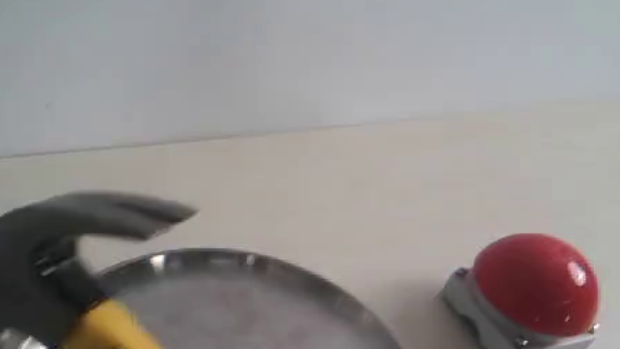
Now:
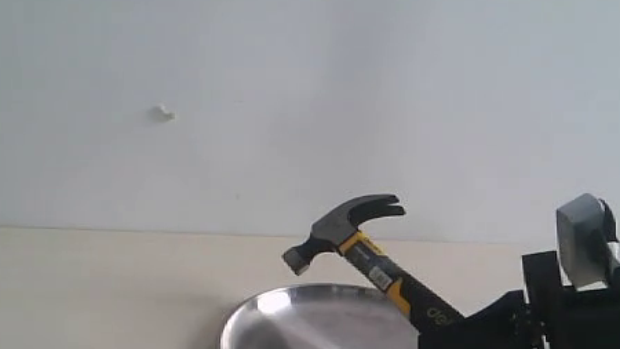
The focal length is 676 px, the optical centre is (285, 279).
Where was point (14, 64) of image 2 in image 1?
out of view
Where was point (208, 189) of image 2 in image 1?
[1, 103]
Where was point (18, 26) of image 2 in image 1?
out of view
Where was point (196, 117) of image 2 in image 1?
out of view
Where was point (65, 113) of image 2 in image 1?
out of view
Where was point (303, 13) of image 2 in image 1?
out of view
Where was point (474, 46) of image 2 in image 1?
out of view
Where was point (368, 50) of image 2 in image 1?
out of view
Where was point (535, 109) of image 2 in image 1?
out of view
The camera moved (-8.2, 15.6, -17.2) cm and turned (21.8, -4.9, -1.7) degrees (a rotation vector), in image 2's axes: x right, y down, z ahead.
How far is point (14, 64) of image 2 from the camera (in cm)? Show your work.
Same point in image 1: out of view, so can't triangulate
Estimated depth: about 58.1 cm
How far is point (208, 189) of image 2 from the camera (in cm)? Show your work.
Same point in image 1: (1, 103)
Lens distortion: small
With the camera's turn undone = (1, 103) rotated by (-21.8, 4.9, 1.7) degrees = (75, 359)
Disparity in y = 359 - 189 = 170 px
Pixels from centre = 359 - 279 = 80 px
Depth = (focal length * move down - pixels from centre * move ahead) / disparity = (676 * 15.6 - 80 * (-17.2)) / 170 = (10545.6 - (-1376)) / 170 = 11921.6 / 170 = 70.1 cm
